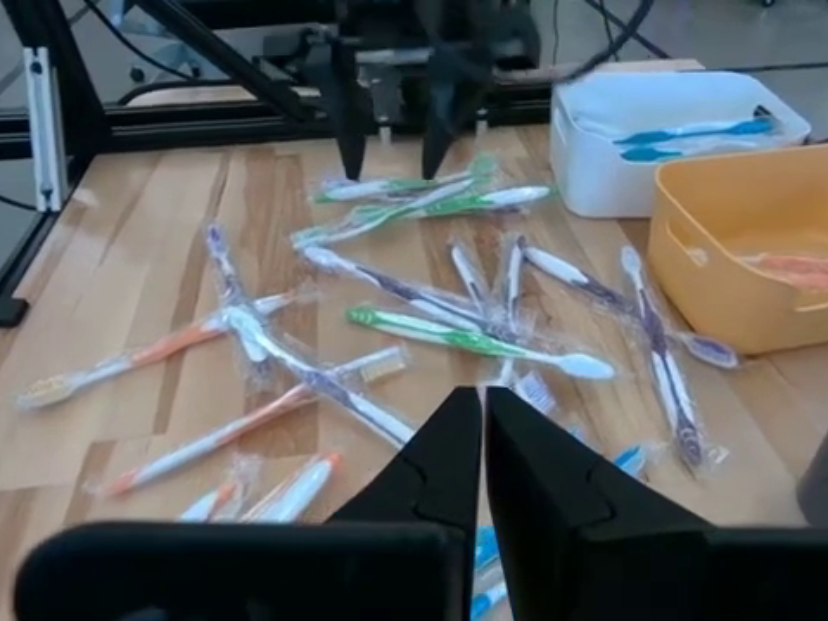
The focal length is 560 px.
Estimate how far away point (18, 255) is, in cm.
46.1
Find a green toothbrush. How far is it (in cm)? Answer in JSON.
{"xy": [585, 365], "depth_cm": 34.7}
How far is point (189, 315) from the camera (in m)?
0.408
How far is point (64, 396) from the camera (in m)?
0.351
